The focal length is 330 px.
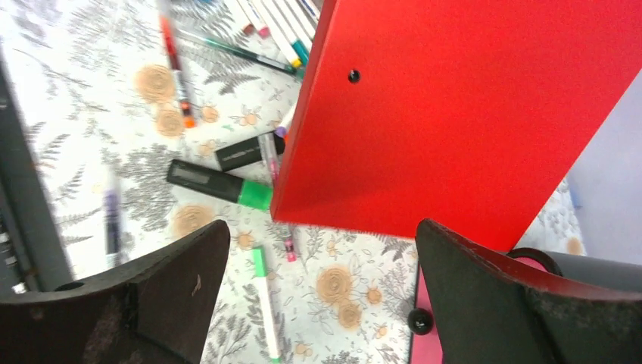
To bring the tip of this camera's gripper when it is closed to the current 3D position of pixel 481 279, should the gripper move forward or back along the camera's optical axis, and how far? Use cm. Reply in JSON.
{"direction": "back", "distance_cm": 6.2}

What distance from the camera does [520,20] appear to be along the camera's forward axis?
8.03 inches

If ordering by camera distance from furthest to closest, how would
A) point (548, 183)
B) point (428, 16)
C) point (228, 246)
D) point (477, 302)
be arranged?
point (548, 183), point (428, 16), point (228, 246), point (477, 302)

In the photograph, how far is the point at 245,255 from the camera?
348 mm

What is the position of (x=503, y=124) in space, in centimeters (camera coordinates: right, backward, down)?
(13.3, -24.0, -4.5)

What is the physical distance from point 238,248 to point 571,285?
312 millimetres

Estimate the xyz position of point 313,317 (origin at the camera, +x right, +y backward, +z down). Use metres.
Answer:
(-0.012, -0.372, 0.150)

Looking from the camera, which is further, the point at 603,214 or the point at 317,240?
the point at 603,214

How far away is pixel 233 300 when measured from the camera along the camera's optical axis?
34.0 cm

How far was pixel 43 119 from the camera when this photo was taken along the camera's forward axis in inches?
11.33

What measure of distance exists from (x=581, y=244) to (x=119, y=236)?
69.9 cm

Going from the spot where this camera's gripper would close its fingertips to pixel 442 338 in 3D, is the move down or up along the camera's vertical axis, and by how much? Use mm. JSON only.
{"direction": "down", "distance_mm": 36}

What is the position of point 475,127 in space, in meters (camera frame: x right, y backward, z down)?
(0.110, -0.236, -0.043)

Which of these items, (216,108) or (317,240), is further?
(317,240)

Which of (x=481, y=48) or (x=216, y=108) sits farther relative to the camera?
(x=216, y=108)

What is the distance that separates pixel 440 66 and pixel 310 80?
84mm

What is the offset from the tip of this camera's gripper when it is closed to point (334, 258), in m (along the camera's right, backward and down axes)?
(0.013, -0.238, 0.068)

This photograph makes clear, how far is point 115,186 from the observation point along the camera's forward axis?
11.97 inches

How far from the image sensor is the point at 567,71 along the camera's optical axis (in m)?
0.228

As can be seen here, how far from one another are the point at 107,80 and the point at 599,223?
2.395ft

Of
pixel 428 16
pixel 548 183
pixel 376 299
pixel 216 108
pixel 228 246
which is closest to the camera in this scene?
pixel 228 246

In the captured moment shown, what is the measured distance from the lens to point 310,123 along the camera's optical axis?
0.209 meters

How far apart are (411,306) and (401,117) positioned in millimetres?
294

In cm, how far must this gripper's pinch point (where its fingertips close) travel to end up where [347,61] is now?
10.4

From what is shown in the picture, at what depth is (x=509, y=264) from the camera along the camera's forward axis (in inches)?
3.55

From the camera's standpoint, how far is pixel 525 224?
29.6cm

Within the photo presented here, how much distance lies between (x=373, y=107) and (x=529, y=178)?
0.517ft
